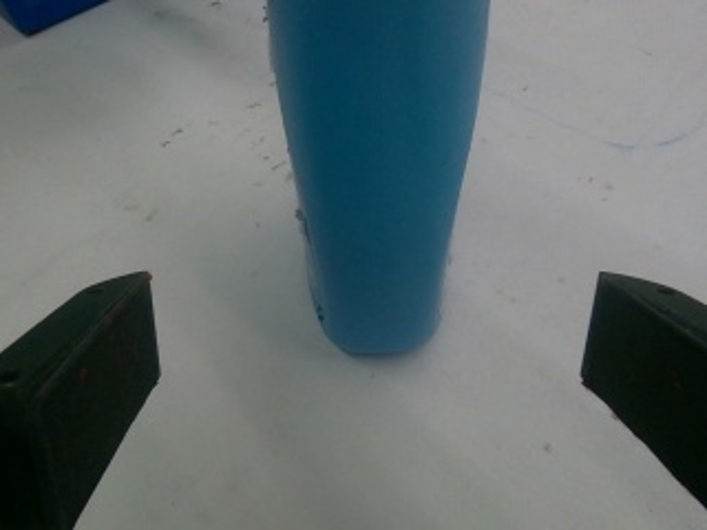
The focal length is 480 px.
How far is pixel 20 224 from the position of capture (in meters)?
0.287

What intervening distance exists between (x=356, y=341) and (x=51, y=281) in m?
0.178

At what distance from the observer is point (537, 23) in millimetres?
356

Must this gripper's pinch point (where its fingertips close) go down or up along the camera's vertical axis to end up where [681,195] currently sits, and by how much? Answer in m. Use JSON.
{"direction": "up", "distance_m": 0.044}

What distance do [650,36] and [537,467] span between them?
308 millimetres

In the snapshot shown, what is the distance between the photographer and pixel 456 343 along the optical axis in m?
0.228

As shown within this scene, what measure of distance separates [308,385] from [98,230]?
0.535 ft

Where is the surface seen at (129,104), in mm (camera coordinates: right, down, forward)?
(-165, -118, 343)

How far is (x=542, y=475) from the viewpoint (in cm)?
19.4

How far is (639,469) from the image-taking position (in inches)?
7.60

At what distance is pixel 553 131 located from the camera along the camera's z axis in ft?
0.980

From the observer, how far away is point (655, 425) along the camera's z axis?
0.275 feet

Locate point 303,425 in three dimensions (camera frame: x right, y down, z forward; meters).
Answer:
(-0.022, 0.071, 0.211)

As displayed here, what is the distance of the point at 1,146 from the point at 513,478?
1.270 ft

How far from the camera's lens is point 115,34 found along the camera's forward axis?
0.398 metres

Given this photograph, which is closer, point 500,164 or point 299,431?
point 299,431

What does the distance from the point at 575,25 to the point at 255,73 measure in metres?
0.233

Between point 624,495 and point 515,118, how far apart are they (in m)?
0.215

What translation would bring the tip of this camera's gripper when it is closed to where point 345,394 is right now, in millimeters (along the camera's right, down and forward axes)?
(-6, 52, 105)

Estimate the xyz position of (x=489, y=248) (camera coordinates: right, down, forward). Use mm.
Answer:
(70, -9, 256)

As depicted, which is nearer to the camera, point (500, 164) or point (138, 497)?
point (138, 497)

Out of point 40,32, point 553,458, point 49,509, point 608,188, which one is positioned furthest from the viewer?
point 40,32

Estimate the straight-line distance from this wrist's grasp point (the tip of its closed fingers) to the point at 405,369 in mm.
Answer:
119

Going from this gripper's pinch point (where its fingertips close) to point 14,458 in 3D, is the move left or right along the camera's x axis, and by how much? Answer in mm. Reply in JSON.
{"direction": "left", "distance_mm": 45}

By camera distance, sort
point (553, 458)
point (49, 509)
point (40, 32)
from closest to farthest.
1. point (49, 509)
2. point (553, 458)
3. point (40, 32)

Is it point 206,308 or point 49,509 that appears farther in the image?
point 206,308

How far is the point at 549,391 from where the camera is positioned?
0.212 m
